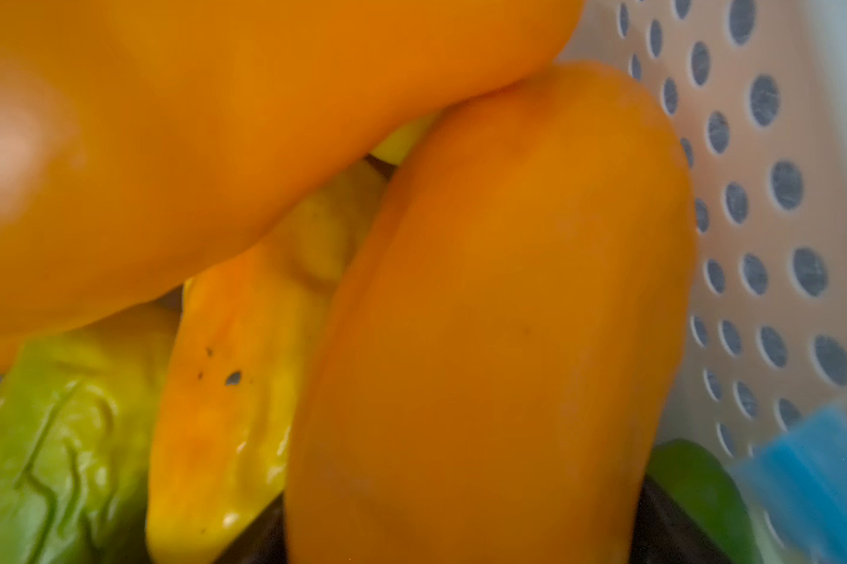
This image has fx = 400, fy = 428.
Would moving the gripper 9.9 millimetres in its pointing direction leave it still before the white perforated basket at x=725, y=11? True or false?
true
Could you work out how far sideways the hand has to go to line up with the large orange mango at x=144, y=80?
left: 41 millimetres
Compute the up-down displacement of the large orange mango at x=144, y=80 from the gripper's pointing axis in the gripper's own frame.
up: 86 millimetres
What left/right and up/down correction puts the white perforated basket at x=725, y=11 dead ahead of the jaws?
right: 45 millimetres, up: 95 millimetres
